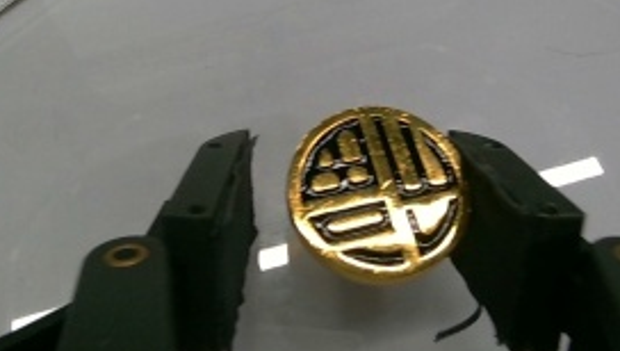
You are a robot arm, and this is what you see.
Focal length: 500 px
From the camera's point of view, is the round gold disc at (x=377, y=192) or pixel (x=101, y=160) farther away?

pixel (x=101, y=160)

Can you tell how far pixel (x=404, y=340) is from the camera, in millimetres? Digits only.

116

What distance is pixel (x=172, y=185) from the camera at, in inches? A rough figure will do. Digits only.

5

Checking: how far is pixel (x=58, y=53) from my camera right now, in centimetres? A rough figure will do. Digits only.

14

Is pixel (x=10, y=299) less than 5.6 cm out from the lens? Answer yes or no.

No.

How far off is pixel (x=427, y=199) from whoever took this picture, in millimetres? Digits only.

82

